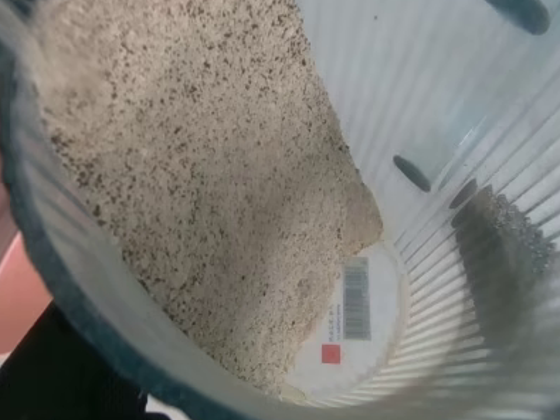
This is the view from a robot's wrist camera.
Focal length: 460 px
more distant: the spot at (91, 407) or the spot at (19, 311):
the spot at (19, 311)
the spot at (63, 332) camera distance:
0.08 meters
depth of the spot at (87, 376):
0.07 meters
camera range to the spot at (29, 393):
0.07 meters
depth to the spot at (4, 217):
0.18 meters
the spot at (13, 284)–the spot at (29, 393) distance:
0.23 meters
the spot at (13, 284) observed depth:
0.27 meters
